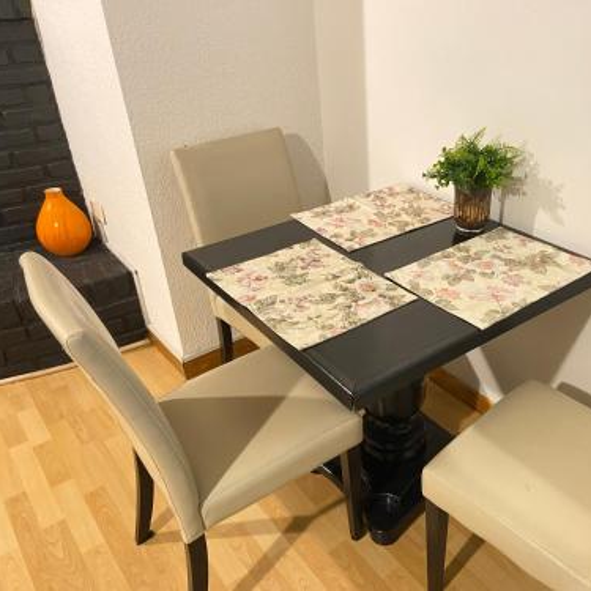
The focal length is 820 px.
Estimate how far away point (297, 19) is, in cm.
246.2
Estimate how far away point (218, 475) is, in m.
1.734
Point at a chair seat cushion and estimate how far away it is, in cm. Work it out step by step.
Location: (256, 429)
Edges: (185, 449), (341, 404)
Size in pixels = √((341 − 185)² + (449 − 404)²) = 162 px
Actual size ≈ 36.5 cm
Depth = focal length × actual size ÷ size in pixels = 820 × 36.5 ÷ 162 = 184.8 cm
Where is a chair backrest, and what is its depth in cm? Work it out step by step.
Location: (115, 385)
Edges: (27, 252), (200, 533)
Size in pixels = √((200 − 27)² + (533 − 252)²) = 330 px
Actual size ≈ 62.9 cm
Depth = focal length × actual size ÷ size in pixels = 820 × 62.9 ÷ 330 = 156.3 cm
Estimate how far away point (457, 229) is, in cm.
213.2
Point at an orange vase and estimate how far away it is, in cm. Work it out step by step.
Location: (62, 226)
Edges: (46, 189), (74, 254)
Size in pixels = √((74 − 46)² + (254 − 189)²) = 71 px
Actual size ≈ 23.5 cm
Depth = focal length × actual size ÷ size in pixels = 820 × 23.5 ÷ 71 = 271.4 cm
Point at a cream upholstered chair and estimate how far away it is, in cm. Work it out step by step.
Location: (235, 202)
Edges: (227, 360), (240, 136)
Size in pixels = √((240 − 227)² + (360 − 136)²) = 224 px
Actual size ≈ 64.4 cm
Depth = focal length × actual size ÷ size in pixels = 820 × 64.4 ÷ 224 = 235.8 cm
